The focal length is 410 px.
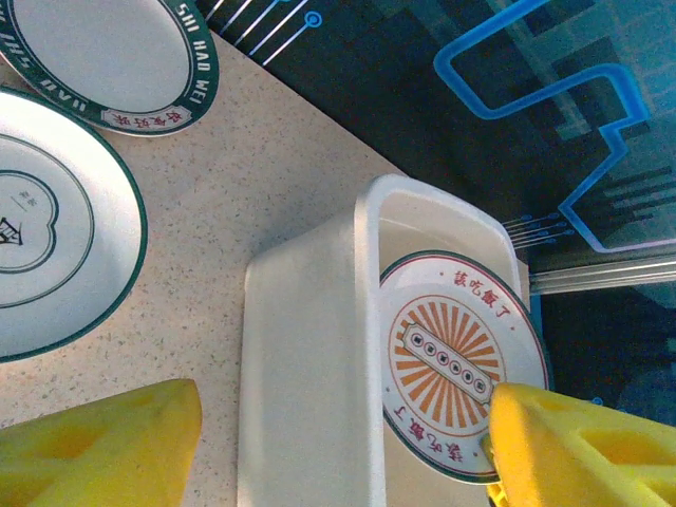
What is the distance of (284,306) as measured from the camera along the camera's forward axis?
1.076 ft

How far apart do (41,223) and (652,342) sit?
0.953 meters

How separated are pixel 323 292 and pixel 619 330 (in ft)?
2.569

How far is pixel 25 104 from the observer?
280 mm

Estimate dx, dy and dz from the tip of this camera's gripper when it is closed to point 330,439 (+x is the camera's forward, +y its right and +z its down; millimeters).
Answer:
(165, -6, 83)

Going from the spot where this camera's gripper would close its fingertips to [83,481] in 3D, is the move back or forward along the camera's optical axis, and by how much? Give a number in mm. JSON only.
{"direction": "back", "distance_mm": 38}

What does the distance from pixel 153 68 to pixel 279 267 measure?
0.212 m

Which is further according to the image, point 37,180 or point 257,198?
point 257,198

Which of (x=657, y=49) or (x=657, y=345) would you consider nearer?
(x=657, y=49)

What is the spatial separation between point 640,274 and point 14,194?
3.208 ft

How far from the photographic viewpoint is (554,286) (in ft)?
2.996

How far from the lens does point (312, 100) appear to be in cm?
50.9

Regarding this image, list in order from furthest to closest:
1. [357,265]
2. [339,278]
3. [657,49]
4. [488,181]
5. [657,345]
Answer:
[657,345] → [488,181] → [657,49] → [339,278] → [357,265]

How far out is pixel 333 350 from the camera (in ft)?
0.884

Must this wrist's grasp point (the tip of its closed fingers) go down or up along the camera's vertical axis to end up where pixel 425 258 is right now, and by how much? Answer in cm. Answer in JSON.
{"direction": "up", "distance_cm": 3.0}

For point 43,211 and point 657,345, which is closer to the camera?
point 43,211

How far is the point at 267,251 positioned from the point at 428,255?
0.143 meters

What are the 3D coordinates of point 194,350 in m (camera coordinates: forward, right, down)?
(0.349, -0.122, 0.083)

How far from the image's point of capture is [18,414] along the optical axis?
26.1cm

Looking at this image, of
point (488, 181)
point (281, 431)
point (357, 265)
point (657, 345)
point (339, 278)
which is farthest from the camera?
point (657, 345)

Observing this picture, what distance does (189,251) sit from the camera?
362 millimetres

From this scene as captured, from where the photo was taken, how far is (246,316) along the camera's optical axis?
37.5cm

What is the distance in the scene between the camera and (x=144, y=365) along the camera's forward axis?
1.044ft

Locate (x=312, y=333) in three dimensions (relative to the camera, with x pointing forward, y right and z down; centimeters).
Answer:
(29.3, -1.8, 5.7)

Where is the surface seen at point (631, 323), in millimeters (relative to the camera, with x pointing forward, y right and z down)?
(799, 576, 139)

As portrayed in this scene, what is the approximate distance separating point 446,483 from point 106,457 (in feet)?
1.282

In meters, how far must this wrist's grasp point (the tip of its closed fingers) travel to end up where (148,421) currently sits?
0.041
